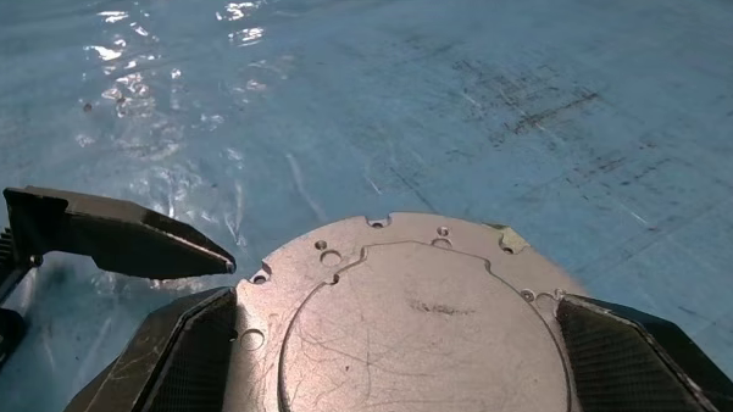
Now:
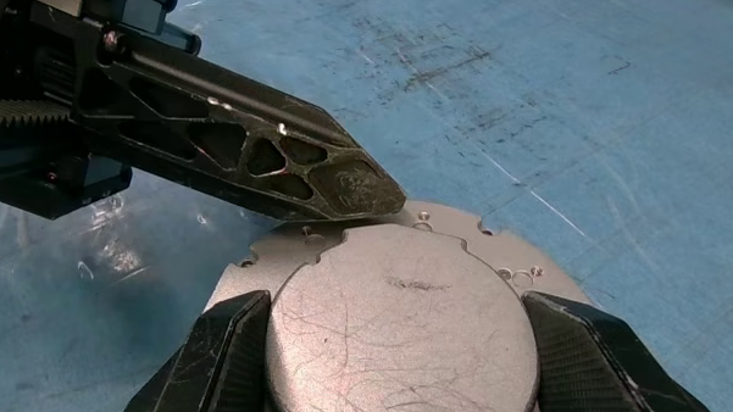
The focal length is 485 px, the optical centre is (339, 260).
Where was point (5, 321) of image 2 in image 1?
hidden
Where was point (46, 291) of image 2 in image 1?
hidden
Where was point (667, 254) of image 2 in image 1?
out of view
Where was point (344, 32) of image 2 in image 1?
[444, 74]
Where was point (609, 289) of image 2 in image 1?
out of view
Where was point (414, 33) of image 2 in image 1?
[515, 75]
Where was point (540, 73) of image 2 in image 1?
[655, 115]
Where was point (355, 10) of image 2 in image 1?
[452, 53]
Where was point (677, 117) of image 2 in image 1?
out of view
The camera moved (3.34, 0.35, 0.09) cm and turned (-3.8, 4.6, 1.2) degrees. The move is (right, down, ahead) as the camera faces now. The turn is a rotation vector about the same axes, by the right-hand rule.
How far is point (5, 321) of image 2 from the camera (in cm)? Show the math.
Match in image 1: hidden, so can't triangulate
Depth ~ 15.9 cm
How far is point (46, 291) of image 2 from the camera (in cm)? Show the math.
Match in image 1: hidden, so can't triangulate
Depth ~ 16.5 cm
